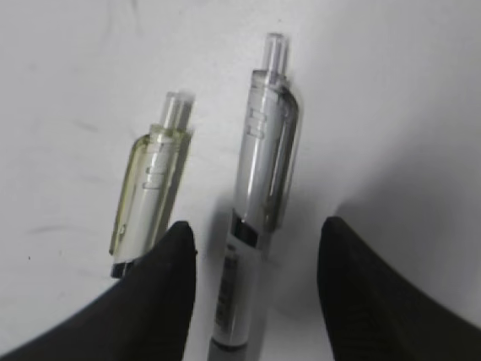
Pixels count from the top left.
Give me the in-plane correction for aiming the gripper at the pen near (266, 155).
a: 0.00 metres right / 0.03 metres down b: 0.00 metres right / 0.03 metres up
b: 0.00 metres right / 0.03 metres up

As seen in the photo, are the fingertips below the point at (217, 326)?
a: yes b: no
b: no

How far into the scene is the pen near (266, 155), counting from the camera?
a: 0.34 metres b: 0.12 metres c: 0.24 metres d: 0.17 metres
b: 0.12 metres

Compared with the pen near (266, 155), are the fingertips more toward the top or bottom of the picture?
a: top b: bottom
b: bottom

